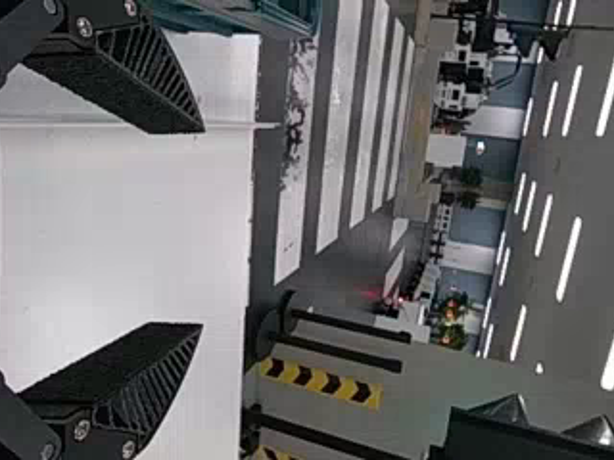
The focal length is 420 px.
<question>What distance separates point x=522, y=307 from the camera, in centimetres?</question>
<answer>~819.6 centimetres</answer>
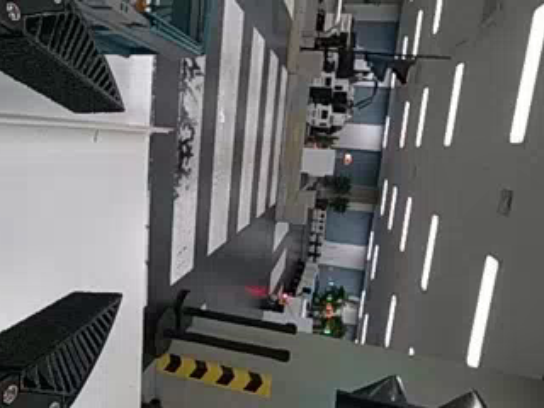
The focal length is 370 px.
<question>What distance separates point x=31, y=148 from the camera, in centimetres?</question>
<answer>~37.6 centimetres</answer>
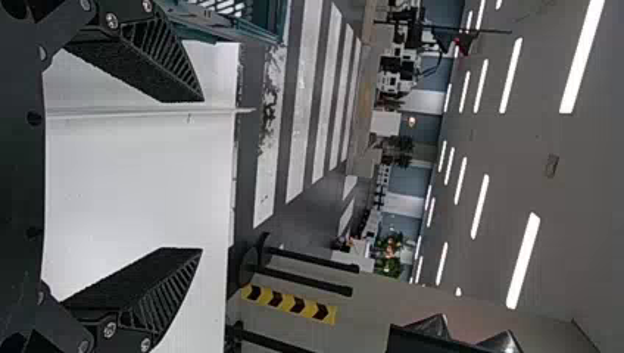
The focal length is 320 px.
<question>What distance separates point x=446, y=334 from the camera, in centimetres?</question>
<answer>~167.8 centimetres</answer>
